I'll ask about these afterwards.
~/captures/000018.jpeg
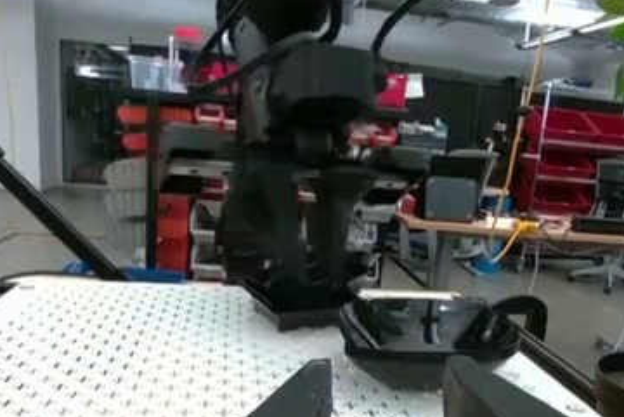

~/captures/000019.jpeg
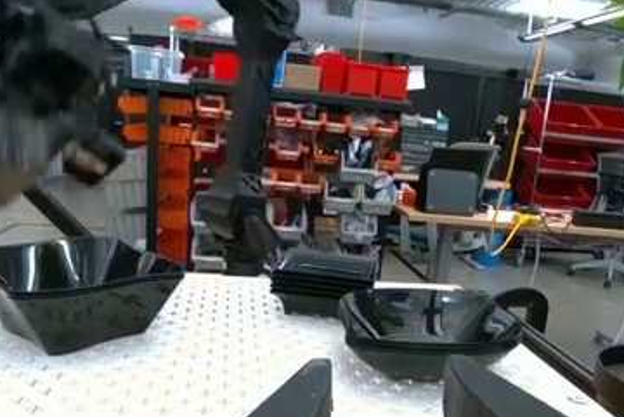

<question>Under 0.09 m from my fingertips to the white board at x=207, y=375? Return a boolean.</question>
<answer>False</answer>
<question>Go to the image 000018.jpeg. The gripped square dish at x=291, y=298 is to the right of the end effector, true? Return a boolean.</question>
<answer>False</answer>
